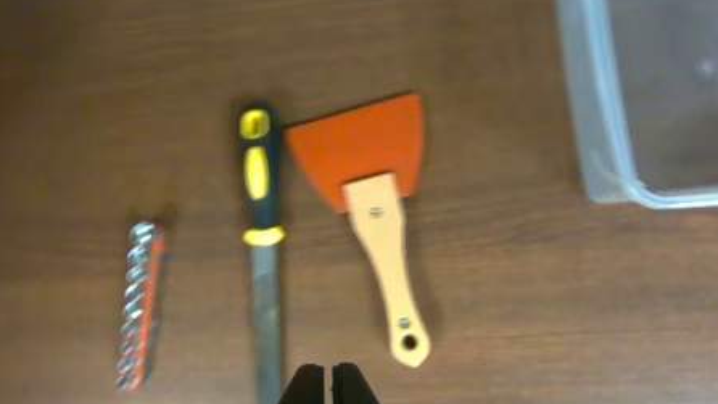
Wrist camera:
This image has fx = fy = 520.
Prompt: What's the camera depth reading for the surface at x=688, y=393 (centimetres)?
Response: 33.5 cm

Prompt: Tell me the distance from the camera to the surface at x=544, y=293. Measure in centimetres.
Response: 35.3 cm

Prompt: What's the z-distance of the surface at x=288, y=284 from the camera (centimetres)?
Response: 37.7 cm

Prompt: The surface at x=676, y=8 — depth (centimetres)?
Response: 35.9 cm

